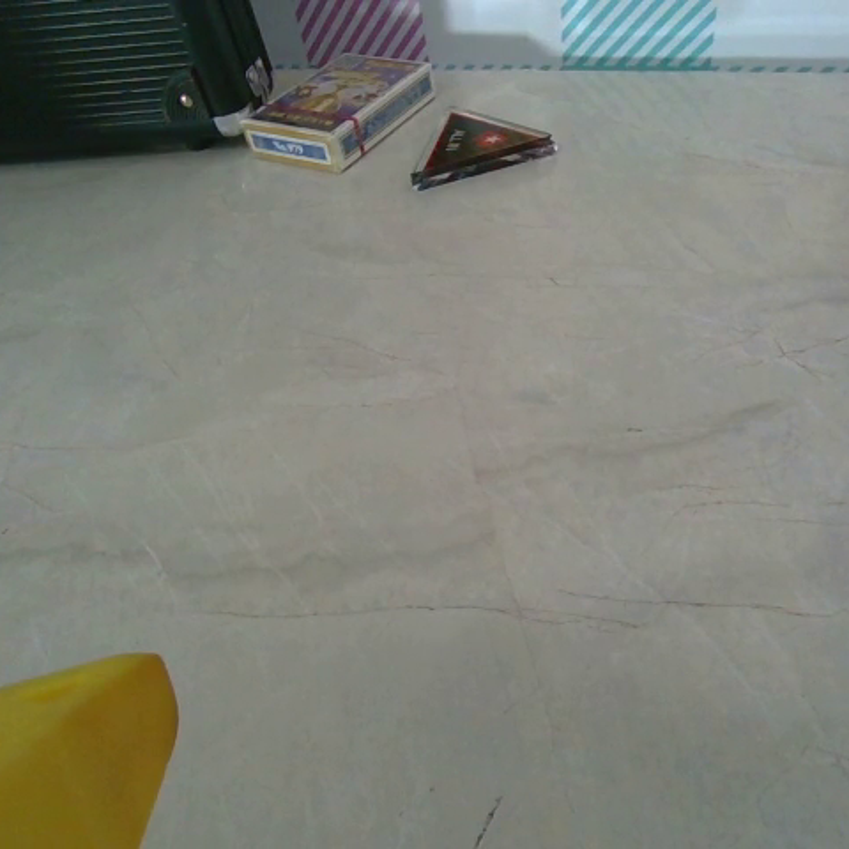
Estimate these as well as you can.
**Does the box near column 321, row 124 lie left or right of the jaws?**
left

**Vertical offset of the box w.r.t. gripper axis, gripper frame.**
2.2 in up

**Report the distance the box lies ahead of the fingertips along the gripper's heading.**
11.7 in

